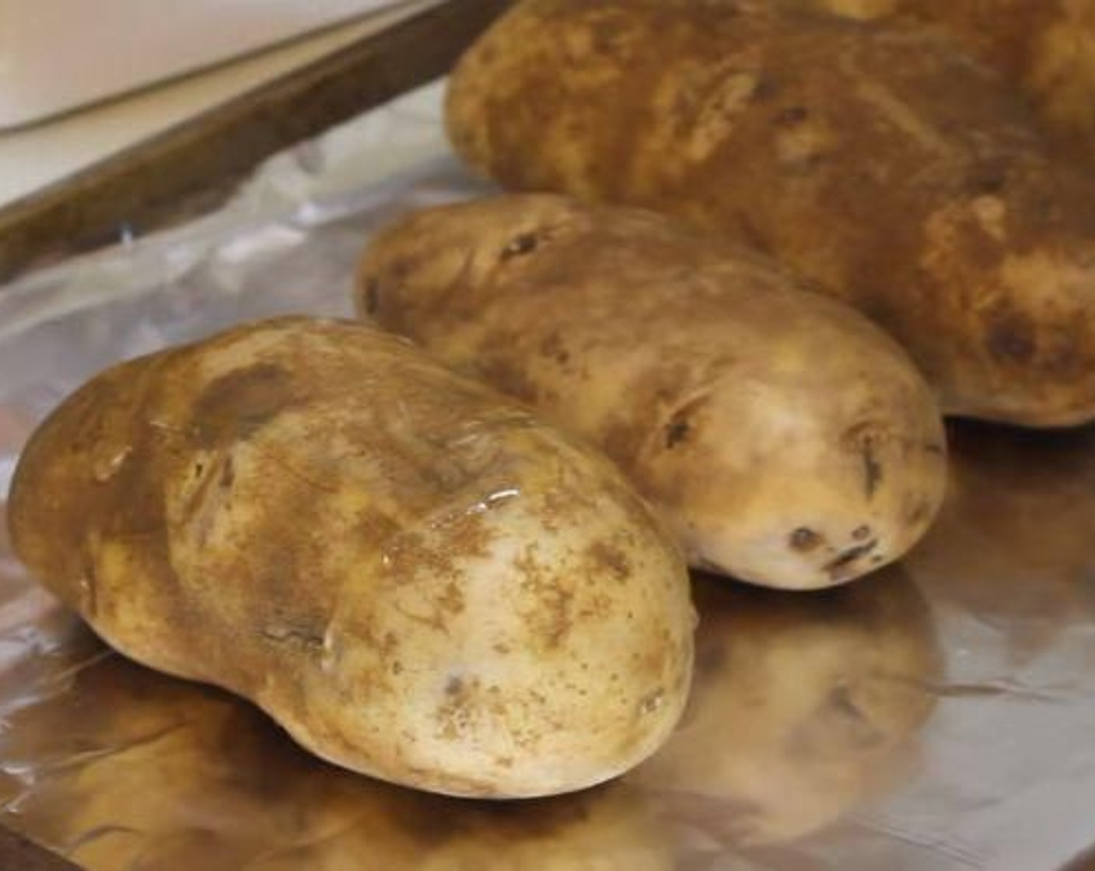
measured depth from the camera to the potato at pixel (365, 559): 0.631m
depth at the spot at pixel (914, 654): 0.690m
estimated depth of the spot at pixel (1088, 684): 0.680m
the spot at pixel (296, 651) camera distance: 0.637m
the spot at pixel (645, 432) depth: 0.698m
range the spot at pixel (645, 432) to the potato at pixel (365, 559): 0.083m
